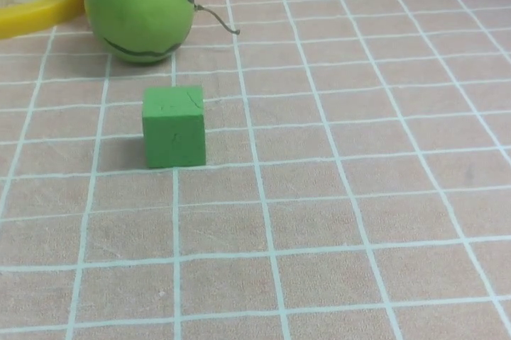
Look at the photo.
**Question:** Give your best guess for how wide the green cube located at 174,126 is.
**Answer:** 3.6 cm

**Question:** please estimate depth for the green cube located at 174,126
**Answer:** 36.9 cm

